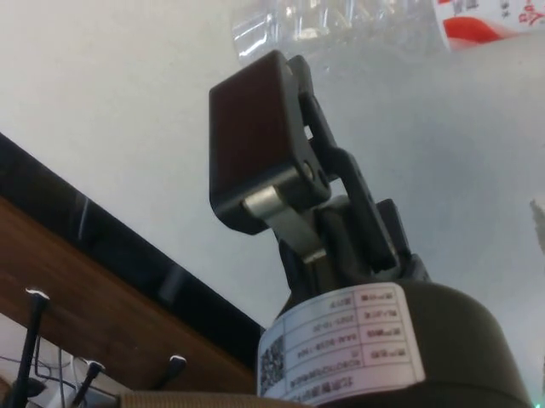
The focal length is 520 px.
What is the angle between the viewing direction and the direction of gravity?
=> Roughly 52°
